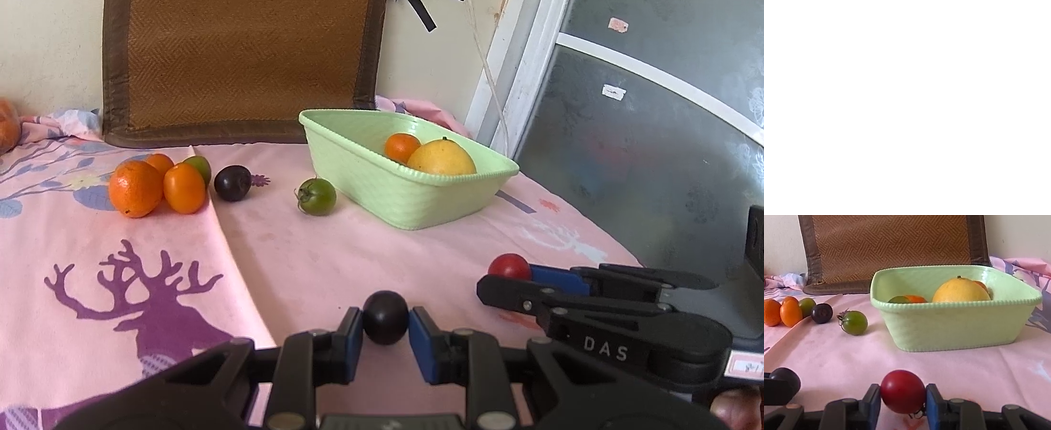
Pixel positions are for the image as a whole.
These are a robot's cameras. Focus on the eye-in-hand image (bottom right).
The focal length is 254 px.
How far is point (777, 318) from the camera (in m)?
0.317
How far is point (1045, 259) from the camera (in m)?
0.458
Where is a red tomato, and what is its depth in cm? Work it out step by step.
Pixel: (902, 391)
Endpoints: (903, 370), (903, 414)
Size in the image = 414 - 370 = 44 px
Actual size ~ 2.6 cm
Depth = focal length * actual size / size in the image = 254 * 2.6 / 44 = 15.0 cm
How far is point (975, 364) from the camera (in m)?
0.220
